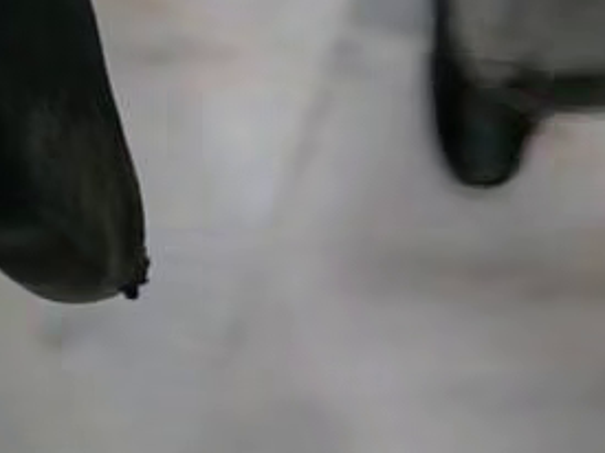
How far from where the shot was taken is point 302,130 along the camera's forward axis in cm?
61.2

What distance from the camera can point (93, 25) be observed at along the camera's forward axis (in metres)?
0.09

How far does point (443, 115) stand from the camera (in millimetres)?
590

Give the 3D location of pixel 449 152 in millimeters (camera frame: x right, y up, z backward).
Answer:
(100, 50, -593)

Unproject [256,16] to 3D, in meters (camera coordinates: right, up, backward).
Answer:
(-0.029, 0.141, -0.620)

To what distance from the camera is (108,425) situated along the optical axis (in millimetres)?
603

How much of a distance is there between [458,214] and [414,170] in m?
0.04

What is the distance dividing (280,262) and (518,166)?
0.18m

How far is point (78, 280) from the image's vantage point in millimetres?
95

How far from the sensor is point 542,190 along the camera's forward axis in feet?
1.96

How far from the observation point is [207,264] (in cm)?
61.4

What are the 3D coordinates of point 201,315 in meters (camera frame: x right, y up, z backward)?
(-0.069, -0.062, -0.610)

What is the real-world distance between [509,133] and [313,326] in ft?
0.61

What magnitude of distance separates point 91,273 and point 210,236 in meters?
0.52

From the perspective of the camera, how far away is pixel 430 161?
1.982ft

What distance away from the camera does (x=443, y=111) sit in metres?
0.59
